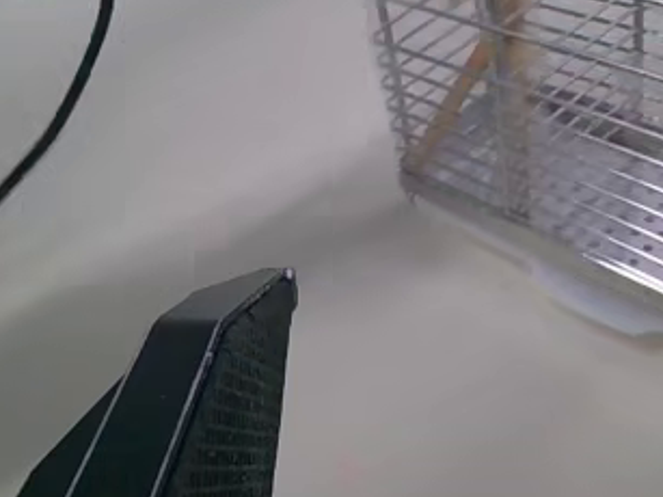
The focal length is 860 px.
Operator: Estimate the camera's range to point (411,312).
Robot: About 333 millimeters.
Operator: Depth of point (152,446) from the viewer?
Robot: 65 millimeters.
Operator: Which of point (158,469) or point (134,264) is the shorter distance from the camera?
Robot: Point (158,469) sits closer.
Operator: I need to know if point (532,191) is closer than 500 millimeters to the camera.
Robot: Yes.
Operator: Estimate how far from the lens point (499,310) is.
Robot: 323 millimeters.
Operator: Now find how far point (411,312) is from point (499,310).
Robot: Just about 34 millimeters.
